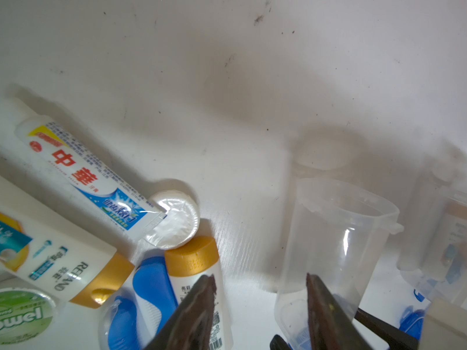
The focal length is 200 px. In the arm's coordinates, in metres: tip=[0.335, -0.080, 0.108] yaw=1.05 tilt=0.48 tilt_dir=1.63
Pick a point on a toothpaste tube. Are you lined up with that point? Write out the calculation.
Toothpaste tube: at (110, 193)
Going straight down, the gripper lands at: (219, 211)
Gap right in the image ≈ -0.075 m
Gap up in the image ≈ 0.031 m
Image right, in the arm's axes = (cos(yaw), sin(yaw)) = (cos(1.05), sin(1.05)) = (0.498, 0.867)
Image up, in the arm's axes = (-sin(yaw), cos(yaw)) = (-0.867, 0.498)
Move = gap right * image right + gap up * image up = -0.075 * (0.498, 0.867) + 0.031 * (-0.867, 0.498) = (-0.064, -0.050) m
Target = tip + move = (0.335, -0.080) + (-0.064, -0.050) = (0.271, -0.130) m
Length of the move = sqrt((-0.064)^2 + (-0.050)^2) = 0.081 m
Lined up (within 0.02 m)? 0.081 >= 0.02, so no
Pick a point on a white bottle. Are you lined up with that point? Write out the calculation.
White bottle: at (59, 258)
Going straight down, the gripper lands at: (219, 211)
Gap right in the image ≈ -0.107 m
Gap up in the image ≈ -0.006 m
Image right, in the arm's axes = (cos(yaw), sin(yaw)) = (cos(1.05), sin(1.05)) = (0.498, 0.867)
Image up, in the arm's axes = (-sin(yaw), cos(yaw)) = (-0.867, 0.498)
Move = gap right * image right + gap up * image up = -0.107 * (0.498, 0.867) + (-0.006) * (-0.867, 0.498) = (-0.048, -0.096) m
Target = tip + move = (0.335, -0.080) + (-0.048, -0.096) = (0.287, -0.176) m
Length of the move = sqrt((-0.048)^2 + (-0.096)^2) = 0.107 m
Lined up (within 0.02 m)? 0.107 >= 0.02, so no
